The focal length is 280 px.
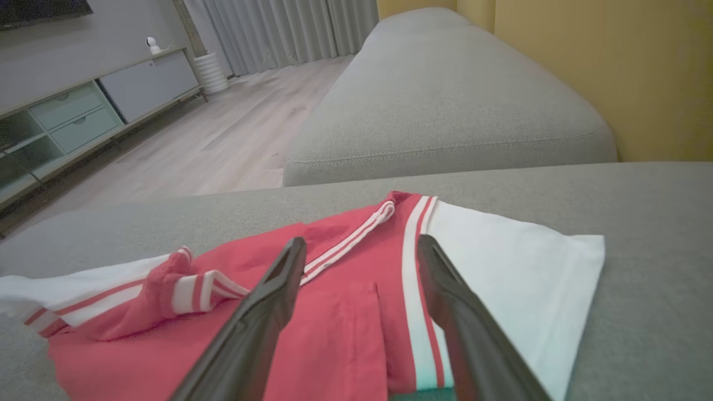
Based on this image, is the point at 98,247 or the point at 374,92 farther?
the point at 374,92

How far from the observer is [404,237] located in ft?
0.691

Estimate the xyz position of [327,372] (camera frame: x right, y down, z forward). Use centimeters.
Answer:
(-1.5, 7.4, 13.5)

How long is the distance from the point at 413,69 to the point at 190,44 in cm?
307.5

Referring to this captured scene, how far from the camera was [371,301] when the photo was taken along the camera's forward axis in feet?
0.541

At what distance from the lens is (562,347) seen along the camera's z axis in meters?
0.138

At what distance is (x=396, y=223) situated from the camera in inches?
8.84

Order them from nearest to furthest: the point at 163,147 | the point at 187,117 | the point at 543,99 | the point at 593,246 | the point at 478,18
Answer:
the point at 593,246, the point at 543,99, the point at 478,18, the point at 163,147, the point at 187,117

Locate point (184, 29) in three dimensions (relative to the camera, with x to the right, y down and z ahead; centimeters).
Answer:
(-172.6, -193.4, 265.8)

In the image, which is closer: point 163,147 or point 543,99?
point 543,99

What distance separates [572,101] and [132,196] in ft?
5.587

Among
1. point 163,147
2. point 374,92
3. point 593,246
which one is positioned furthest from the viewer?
point 163,147

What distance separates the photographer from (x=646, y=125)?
365 mm

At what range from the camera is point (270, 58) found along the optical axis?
3.313 meters

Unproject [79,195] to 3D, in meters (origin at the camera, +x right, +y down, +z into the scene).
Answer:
(-1.571, -0.153, 1.498)

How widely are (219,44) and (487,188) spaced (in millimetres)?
4113

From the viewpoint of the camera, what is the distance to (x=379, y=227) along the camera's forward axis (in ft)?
0.734

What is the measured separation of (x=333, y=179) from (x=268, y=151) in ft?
3.503

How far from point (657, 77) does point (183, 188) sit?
1.531 metres

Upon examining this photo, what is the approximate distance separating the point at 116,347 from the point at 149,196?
142.3 cm

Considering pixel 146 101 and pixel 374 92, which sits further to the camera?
pixel 146 101

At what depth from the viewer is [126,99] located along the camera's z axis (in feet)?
6.164

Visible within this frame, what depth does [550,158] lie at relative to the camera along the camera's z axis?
39.5cm
